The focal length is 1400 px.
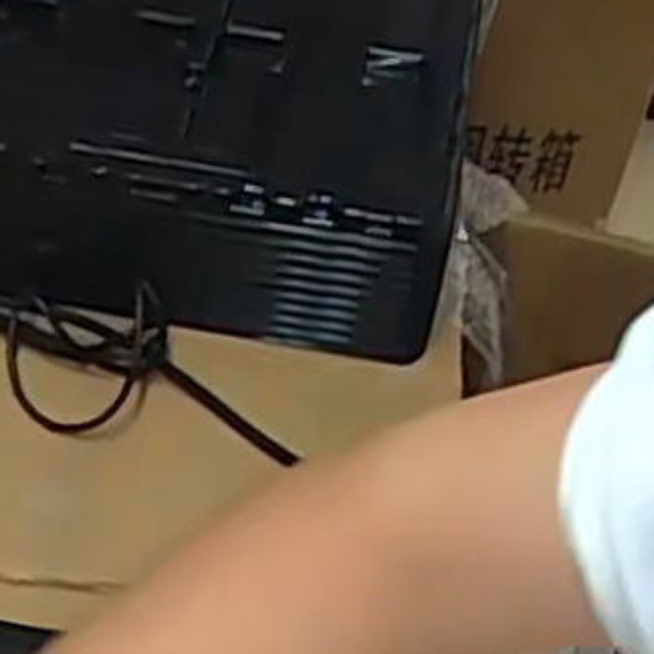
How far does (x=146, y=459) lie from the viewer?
1.850 ft

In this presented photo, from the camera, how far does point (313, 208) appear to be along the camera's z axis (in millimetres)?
552

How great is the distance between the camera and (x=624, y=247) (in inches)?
42.54

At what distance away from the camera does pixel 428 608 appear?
401 mm

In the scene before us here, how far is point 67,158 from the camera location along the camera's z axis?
0.562 m

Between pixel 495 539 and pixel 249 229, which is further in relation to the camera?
pixel 249 229

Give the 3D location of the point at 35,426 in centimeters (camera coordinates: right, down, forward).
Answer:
(-11.9, 4.1, 56.8)

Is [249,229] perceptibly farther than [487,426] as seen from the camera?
Yes

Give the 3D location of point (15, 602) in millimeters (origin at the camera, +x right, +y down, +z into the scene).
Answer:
(-116, 103, 521)

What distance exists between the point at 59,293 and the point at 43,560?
12.3 cm

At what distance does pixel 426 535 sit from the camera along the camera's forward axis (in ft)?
1.306

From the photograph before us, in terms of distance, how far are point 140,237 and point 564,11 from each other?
783mm

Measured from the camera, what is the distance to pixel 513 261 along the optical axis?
1051 millimetres

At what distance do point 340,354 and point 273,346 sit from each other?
2.9cm

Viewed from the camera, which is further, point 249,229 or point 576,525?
point 249,229

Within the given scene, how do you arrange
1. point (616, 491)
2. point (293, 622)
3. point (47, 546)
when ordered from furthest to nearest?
point (47, 546)
point (293, 622)
point (616, 491)

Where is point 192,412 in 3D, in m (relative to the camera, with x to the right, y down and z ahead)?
(-0.055, 0.035, 0.573)

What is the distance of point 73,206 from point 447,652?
252 millimetres

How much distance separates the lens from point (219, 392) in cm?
59.6

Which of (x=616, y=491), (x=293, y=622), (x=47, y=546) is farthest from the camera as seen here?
(x=47, y=546)

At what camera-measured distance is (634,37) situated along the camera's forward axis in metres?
1.380

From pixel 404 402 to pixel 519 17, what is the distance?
69.7cm

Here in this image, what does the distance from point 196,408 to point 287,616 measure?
0.191 m
